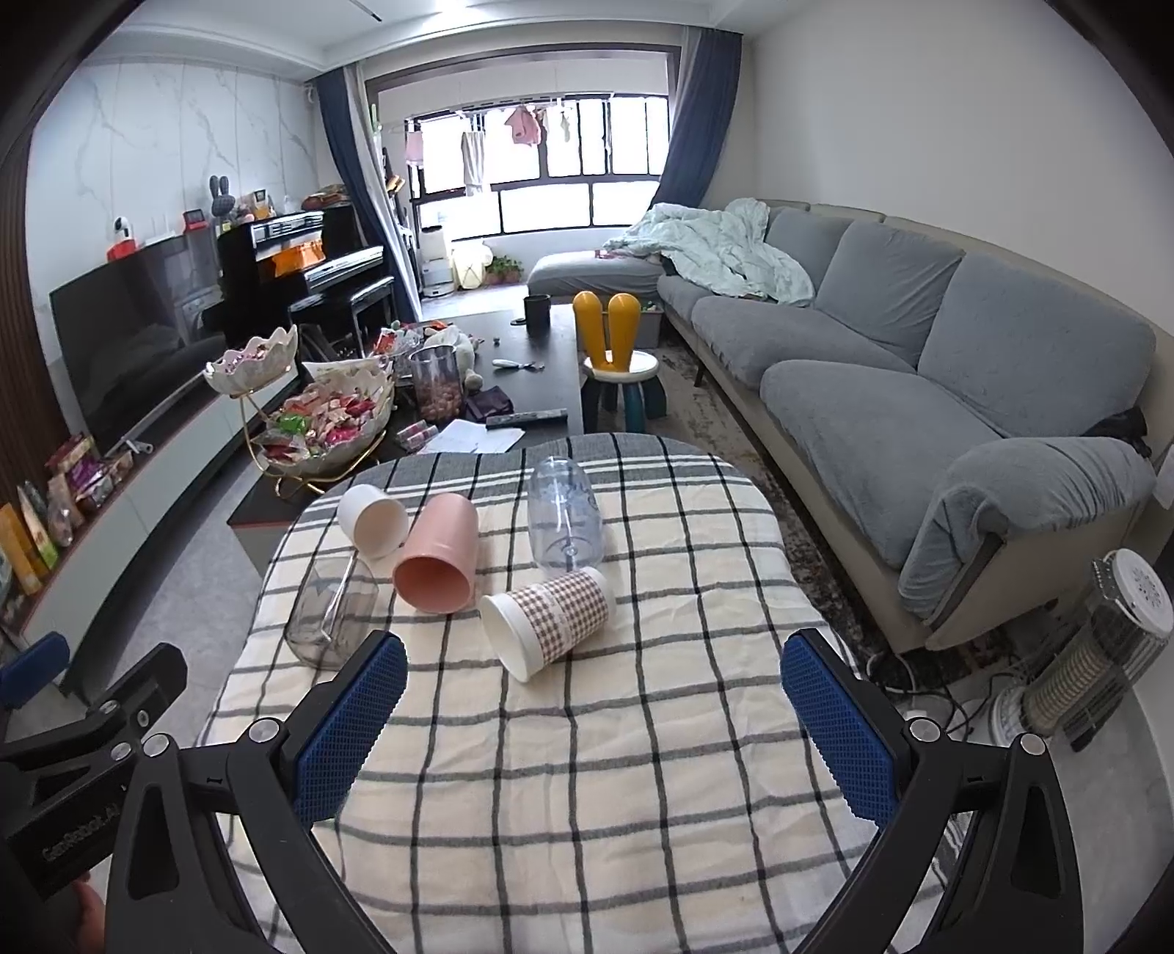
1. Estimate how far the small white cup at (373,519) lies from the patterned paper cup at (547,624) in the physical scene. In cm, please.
23.9 centimetres
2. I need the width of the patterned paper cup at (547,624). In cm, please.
6.0 centimetres
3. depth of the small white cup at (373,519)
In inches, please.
17.2 inches
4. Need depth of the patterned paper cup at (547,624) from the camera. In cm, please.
32.4 centimetres
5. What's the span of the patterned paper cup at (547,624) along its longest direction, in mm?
102 millimetres
